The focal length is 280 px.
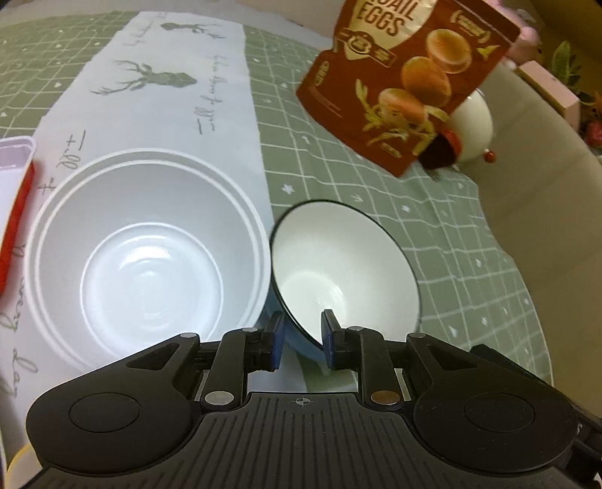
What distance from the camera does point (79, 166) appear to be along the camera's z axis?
21.3cm

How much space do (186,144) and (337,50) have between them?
0.968 ft

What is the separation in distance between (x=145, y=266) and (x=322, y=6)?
2029 mm

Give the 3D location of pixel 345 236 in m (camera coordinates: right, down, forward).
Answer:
(0.038, -0.011, 0.245)

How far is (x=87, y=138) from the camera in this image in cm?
23.2

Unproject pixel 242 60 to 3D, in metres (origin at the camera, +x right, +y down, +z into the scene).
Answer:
(-0.117, -0.371, 0.459)

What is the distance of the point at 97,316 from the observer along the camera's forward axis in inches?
5.94

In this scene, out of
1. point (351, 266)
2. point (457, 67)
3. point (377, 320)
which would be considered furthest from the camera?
point (457, 67)

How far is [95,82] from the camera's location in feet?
0.907

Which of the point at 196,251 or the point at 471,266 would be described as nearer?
the point at 196,251

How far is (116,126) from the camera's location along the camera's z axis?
25.7 cm

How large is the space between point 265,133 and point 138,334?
0.294 m

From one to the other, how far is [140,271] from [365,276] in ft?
0.605

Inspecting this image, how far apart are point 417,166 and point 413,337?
1.514 feet

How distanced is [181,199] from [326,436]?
17.7 cm

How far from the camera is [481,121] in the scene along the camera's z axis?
17.80 inches

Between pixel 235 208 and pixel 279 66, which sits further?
pixel 279 66

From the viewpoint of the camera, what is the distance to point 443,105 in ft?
1.194

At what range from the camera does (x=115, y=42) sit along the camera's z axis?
344 millimetres

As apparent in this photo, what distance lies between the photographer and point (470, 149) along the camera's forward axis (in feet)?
1.633

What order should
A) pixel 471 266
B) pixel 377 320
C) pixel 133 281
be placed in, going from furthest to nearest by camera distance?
pixel 471 266 → pixel 377 320 → pixel 133 281

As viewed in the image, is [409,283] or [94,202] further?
[409,283]

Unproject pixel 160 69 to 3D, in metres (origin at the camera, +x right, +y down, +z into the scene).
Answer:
(-0.228, -0.289, 0.346)
